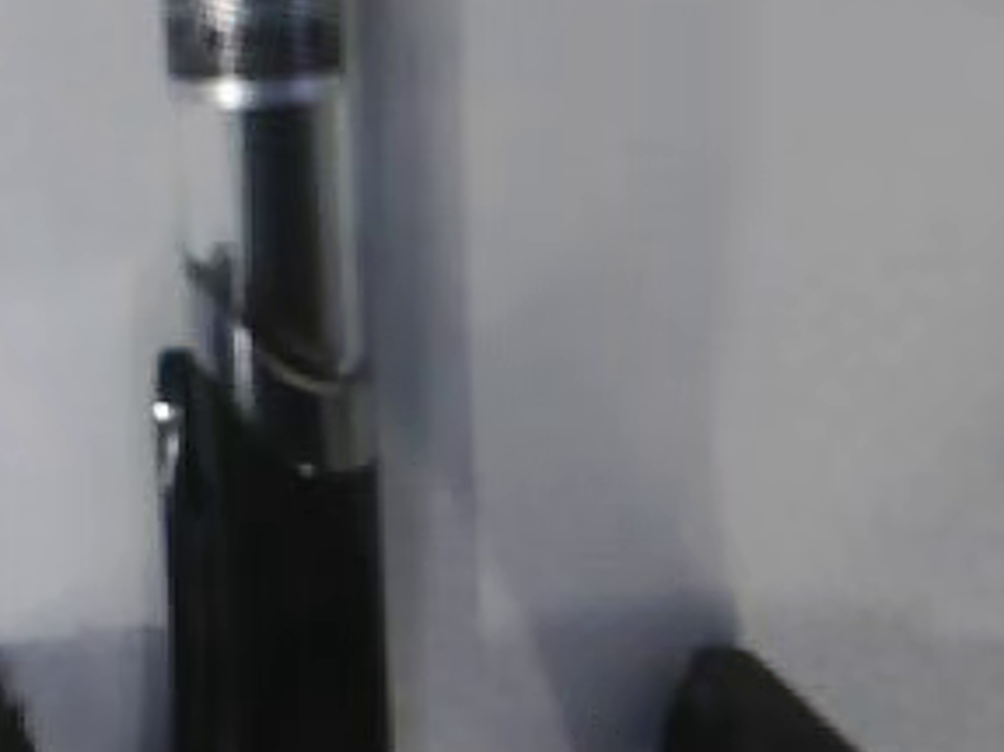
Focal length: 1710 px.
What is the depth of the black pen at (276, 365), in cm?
10.8
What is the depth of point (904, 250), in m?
0.108
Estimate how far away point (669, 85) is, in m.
0.105
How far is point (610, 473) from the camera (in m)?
0.113
